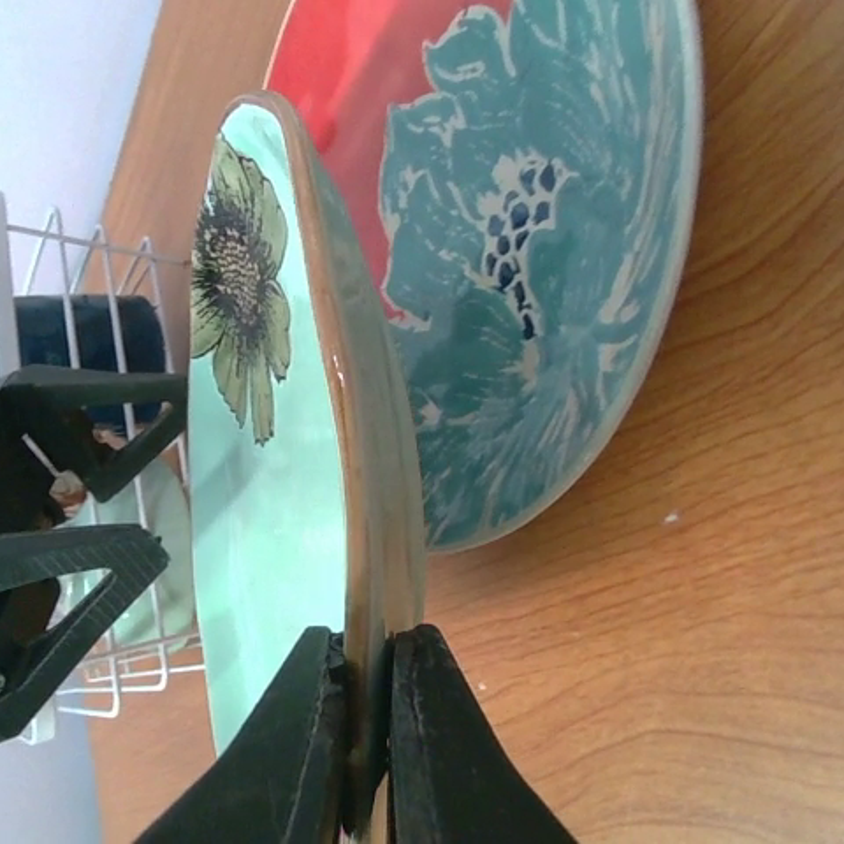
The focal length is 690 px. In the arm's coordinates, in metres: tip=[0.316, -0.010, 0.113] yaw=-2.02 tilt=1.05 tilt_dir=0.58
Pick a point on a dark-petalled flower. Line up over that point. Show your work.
Dark-petalled flower: at (238, 273)
Where the gripper would land: (764, 557)
Gap right in the picture ≈ -0.108 m
Gap up in the picture ≈ 0.074 m
Picture right, in the arm's axes = (cos(yaw), sin(yaw)) = (cos(-2.02), sin(-2.02)) = (-0.434, -0.901)
Picture up, in the arm's axes = (-sin(yaw), cos(yaw)) = (0.901, -0.434)
Move = gap right · picture right + gap up · picture up = -0.108 · (-0.434, -0.901) + 0.074 · (0.901, -0.434) = (0.114, 0.065) m
Target = tip + move = (0.316, -0.010) + (0.114, 0.065) = (0.430, 0.055) m
Length of the move = √(0.114² + 0.065²) = 0.131 m
Already lined up (within 0.02 m)? 0.131 ≥ 0.02, so no
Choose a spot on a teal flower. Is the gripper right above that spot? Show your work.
Teal flower: at (507, 264)
Where the gripper would land: (764, 557)
Gap right in the picture ≈ -0.065 m
Gap up in the picture ≈ 0.075 m
Picture right, in the arm's axes = (cos(yaw), sin(yaw)) = (cos(-2.02), sin(-2.02)) = (-0.434, -0.901)
Picture up, in the arm's axes = (-sin(yaw), cos(yaw)) = (0.901, -0.434)
Move = gap right · picture right + gap up · picture up = -0.065 · (-0.434, -0.901) + 0.075 · (0.901, -0.434) = (0.096, 0.026) m
Target = tip + move = (0.316, -0.010) + (0.096, 0.026) = (0.412, 0.016) m
Length of the move = √(0.096² + 0.026²) = 0.099 m
Lined up (within 0.02 m)? 0.099 ≥ 0.02, so no
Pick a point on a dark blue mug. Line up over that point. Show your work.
Dark blue mug: at (83, 334)
Where the gripper would land: (764, 557)
Gap right in the picture ≈ -0.347 m
Gap up in the picture ≈ 0.078 m
Picture right, in the arm's axes = (cos(yaw), sin(yaw)) = (cos(-2.02), sin(-2.02)) = (-0.434, -0.901)
Picture up, in the arm's axes = (-sin(yaw), cos(yaw)) = (0.901, -0.434)
Move = gap right · picture right + gap up · picture up = -0.347 · (-0.434, -0.901) + 0.078 · (0.901, -0.434) = (0.221, 0.279) m
Target = tip + move = (0.316, -0.010) + (0.221, 0.279) = (0.537, 0.269) m
Length of the move = √(0.221² + 0.279²) = 0.356 m
Already lined up (within 0.02 m)? 0.356 ≥ 0.02, so no
